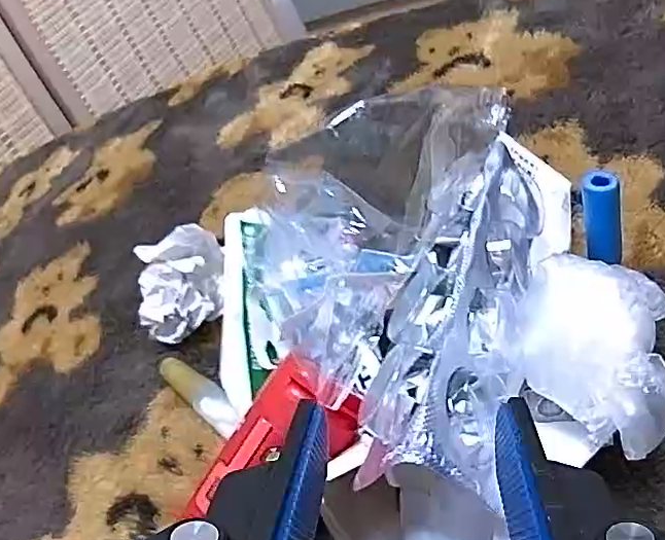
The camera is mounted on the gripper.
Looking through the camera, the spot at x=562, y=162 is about 26.4 cm away.
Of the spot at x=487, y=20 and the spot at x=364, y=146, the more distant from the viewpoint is the spot at x=487, y=20.
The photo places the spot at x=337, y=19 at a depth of 154.3 cm.
